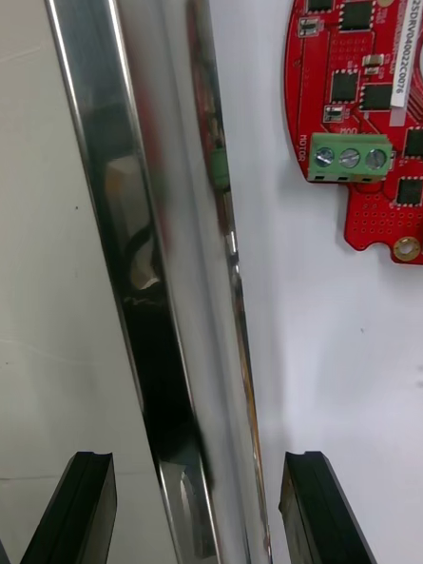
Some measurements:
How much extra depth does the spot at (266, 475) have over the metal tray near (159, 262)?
5.5 centimeters
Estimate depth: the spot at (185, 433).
8.1 centimeters
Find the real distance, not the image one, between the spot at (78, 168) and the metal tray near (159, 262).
4.5 centimeters
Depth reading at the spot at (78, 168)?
9.6 centimeters
